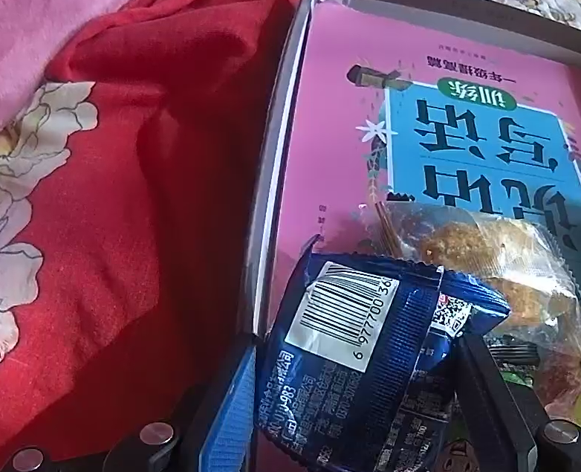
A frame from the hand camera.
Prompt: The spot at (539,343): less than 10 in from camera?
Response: yep

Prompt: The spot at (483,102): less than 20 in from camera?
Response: yep

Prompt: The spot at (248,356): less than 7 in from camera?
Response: yep

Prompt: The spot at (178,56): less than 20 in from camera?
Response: yep

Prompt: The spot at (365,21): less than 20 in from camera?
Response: yep

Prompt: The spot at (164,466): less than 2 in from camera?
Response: nope

